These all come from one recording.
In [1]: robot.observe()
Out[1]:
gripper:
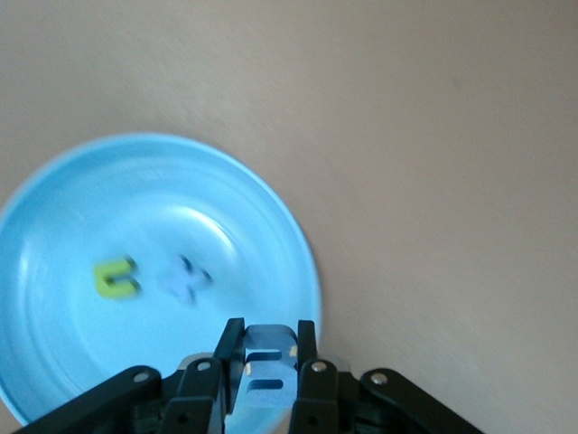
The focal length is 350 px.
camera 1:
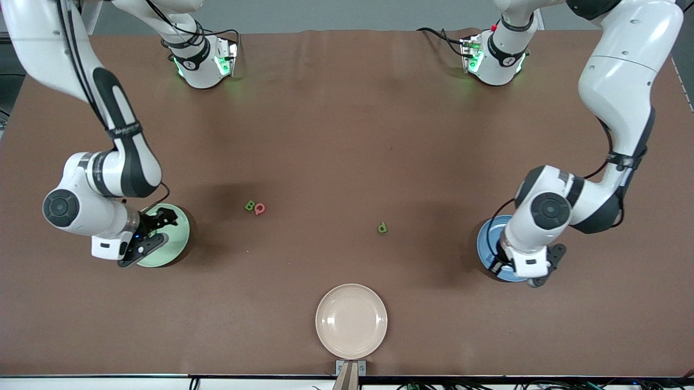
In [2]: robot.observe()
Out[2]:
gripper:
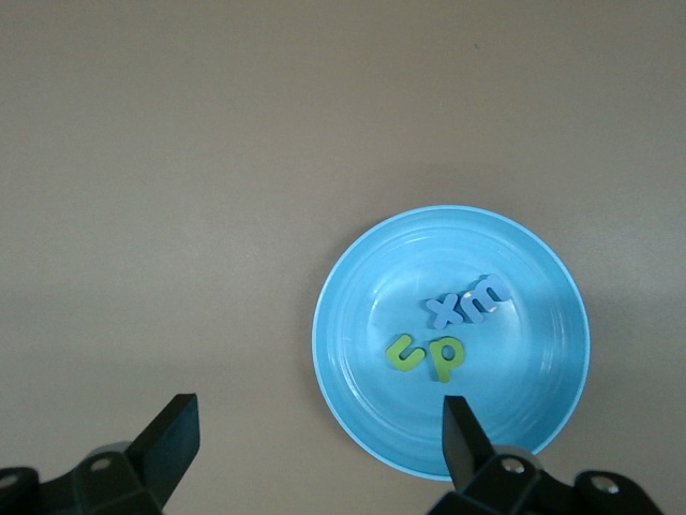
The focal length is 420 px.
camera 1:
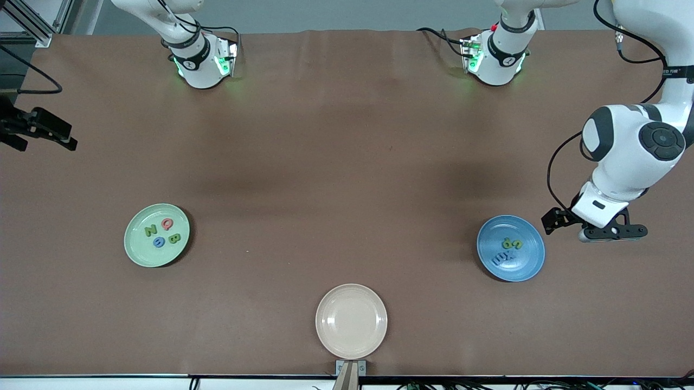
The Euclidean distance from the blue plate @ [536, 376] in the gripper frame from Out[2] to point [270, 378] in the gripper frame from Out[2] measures 20.5 centimeters.
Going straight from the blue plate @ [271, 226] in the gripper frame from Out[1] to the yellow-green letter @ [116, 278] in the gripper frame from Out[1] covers 10.4 centimeters.
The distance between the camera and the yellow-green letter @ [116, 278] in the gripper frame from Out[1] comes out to 22.0 centimeters.
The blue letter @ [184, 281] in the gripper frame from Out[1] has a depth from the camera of 21.8 centimeters.
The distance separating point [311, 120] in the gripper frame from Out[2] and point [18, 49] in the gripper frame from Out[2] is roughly 26.6 centimeters.
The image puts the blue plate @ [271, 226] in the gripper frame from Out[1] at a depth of 21.2 centimeters.
